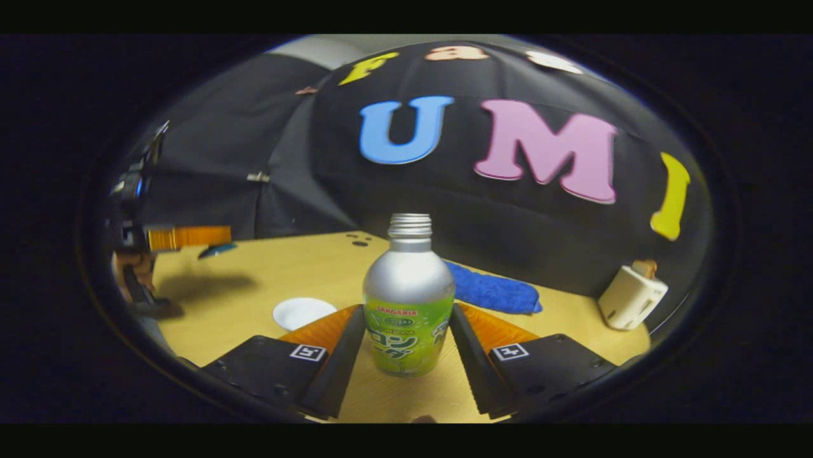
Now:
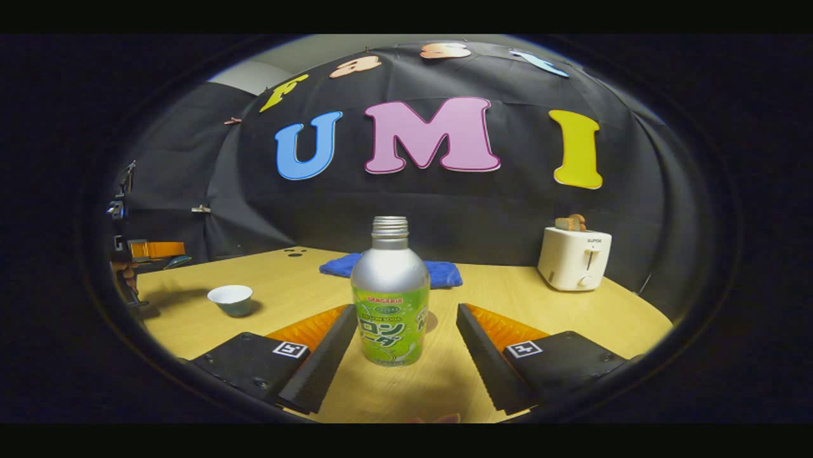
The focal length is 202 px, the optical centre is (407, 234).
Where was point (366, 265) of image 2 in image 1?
moved
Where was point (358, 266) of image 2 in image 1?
moved
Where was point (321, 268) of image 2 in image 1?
hidden
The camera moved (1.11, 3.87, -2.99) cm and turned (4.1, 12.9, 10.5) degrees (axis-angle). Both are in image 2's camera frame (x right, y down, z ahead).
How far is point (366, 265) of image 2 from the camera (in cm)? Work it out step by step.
Match in image 1: it moved, so can't triangulate
Depth by eye ≈ 16.1 cm
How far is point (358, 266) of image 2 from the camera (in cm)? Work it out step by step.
Match in image 1: it moved, so can't triangulate
Depth by eye ≈ 16.5 cm
